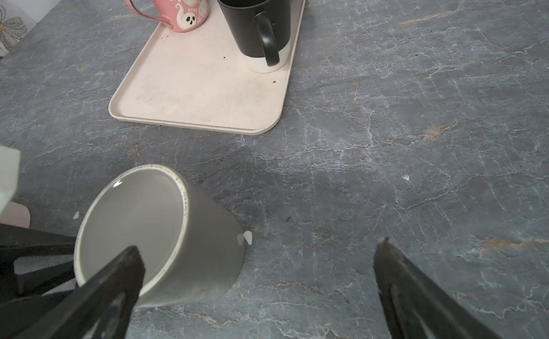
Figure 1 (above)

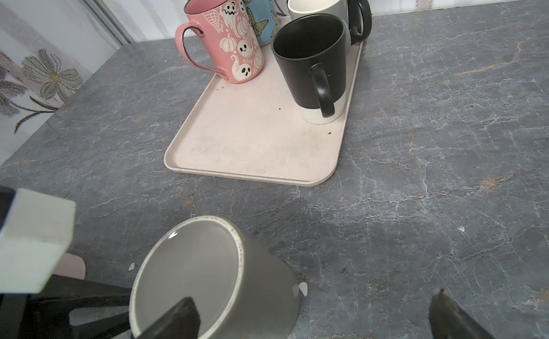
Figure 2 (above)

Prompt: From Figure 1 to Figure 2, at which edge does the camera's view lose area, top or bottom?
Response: bottom

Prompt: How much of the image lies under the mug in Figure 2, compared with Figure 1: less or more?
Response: less

